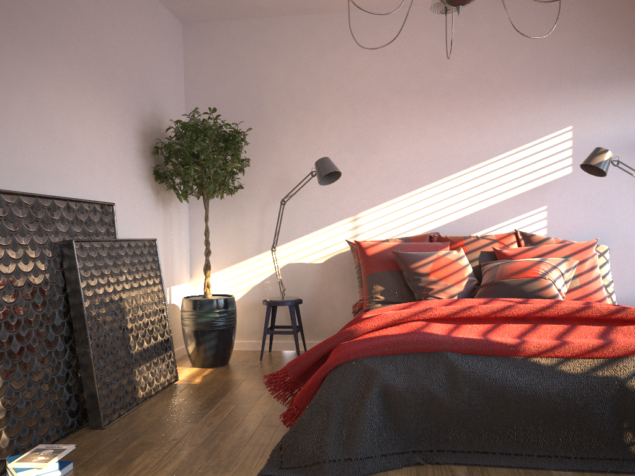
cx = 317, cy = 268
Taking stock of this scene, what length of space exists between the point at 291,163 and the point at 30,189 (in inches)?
94.9

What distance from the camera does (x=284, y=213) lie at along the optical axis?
4835mm

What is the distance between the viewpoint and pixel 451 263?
13.0ft

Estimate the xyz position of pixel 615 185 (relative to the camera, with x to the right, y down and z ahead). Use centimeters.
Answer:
(241, -67, 445)

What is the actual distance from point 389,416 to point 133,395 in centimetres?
167

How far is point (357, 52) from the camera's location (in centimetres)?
467

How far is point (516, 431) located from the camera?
2.38 meters

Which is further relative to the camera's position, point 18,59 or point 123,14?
point 123,14

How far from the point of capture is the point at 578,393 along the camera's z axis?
232 centimetres

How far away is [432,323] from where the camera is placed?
2.73 m

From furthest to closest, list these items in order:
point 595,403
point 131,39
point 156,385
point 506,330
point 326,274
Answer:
point 326,274, point 131,39, point 156,385, point 506,330, point 595,403

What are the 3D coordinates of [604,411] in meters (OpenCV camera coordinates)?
(1.21, 0.60, 2.31)

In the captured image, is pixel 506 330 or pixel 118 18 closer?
pixel 506 330

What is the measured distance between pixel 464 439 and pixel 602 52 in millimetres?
3574

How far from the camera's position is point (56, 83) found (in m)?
3.03

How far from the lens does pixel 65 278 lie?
2.90 metres

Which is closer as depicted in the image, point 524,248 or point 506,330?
point 506,330

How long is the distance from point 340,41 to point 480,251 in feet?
7.03

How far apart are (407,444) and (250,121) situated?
10.9 ft

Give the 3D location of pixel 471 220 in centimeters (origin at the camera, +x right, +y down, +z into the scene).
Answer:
(130, -40, 462)

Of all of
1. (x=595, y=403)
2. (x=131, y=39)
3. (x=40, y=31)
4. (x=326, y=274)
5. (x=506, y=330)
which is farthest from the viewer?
(x=326, y=274)

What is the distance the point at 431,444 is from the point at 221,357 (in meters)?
2.23

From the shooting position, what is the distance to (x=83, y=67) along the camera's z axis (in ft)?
10.8
